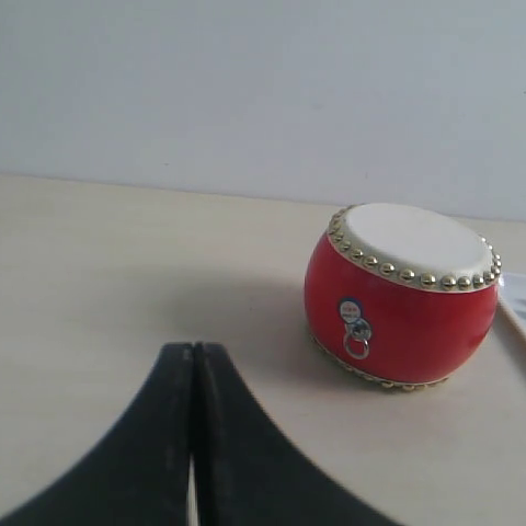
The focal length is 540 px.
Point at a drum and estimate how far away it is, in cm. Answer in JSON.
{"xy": [400, 279], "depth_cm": 36.3}
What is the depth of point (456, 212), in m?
0.702
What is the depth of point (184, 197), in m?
0.674
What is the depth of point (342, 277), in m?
0.390
